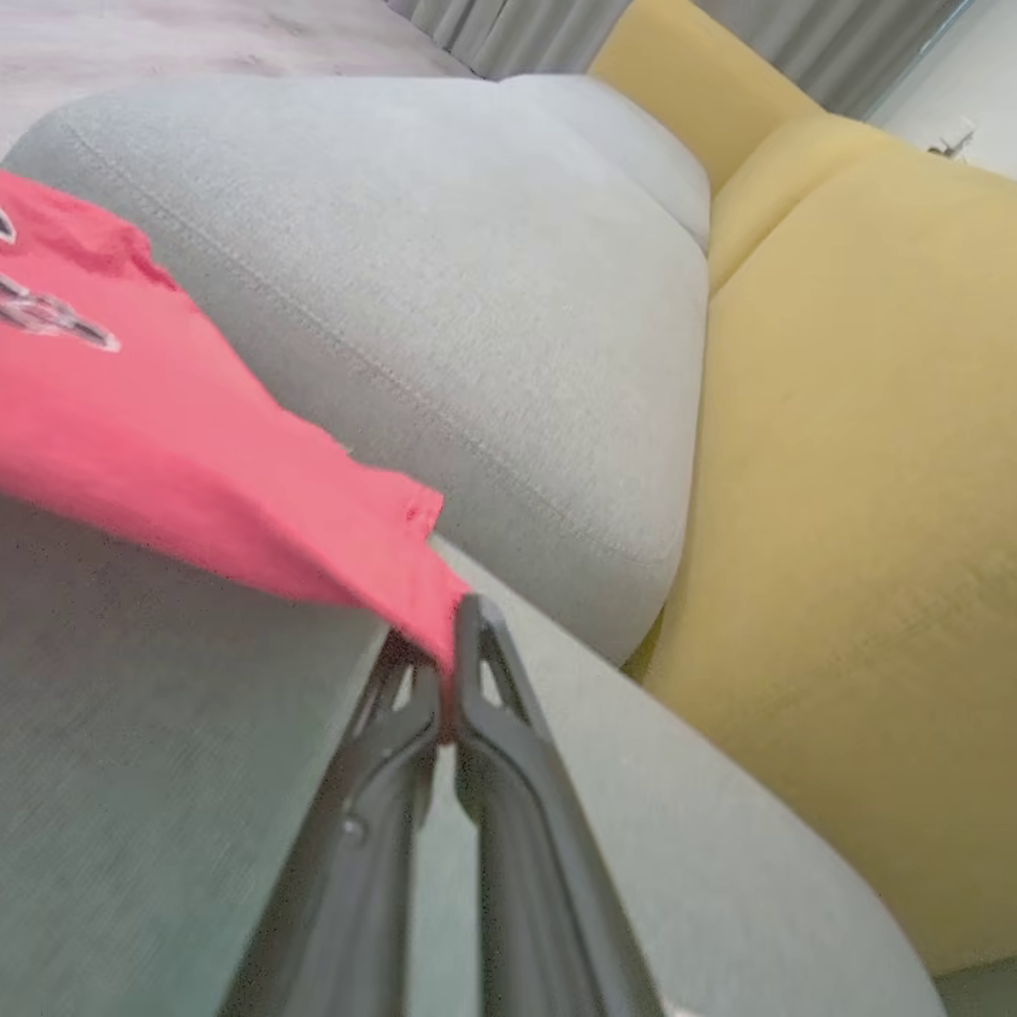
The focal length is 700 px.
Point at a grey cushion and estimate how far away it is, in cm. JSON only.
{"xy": [446, 281], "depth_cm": 50.8}
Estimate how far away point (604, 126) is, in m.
1.494
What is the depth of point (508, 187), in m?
0.722
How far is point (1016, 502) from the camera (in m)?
0.346
